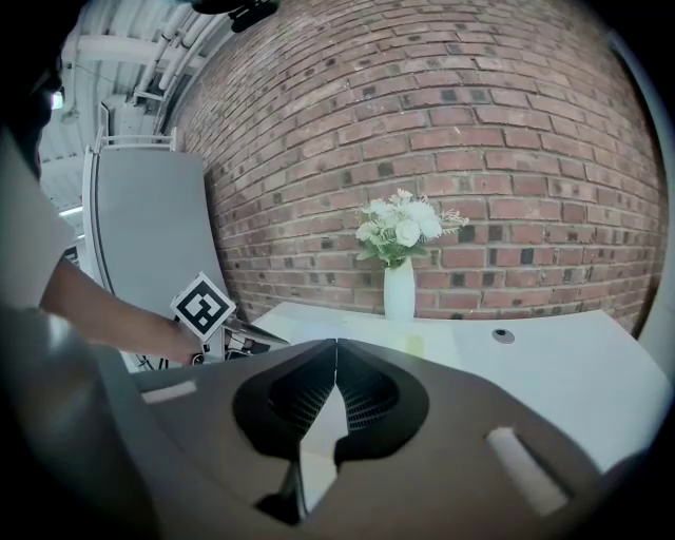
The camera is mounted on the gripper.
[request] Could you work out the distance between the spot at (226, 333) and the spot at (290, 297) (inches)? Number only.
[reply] 17.1
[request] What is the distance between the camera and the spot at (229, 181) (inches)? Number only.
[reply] 23.3
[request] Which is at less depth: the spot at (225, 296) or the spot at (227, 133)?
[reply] spot at (225, 296)
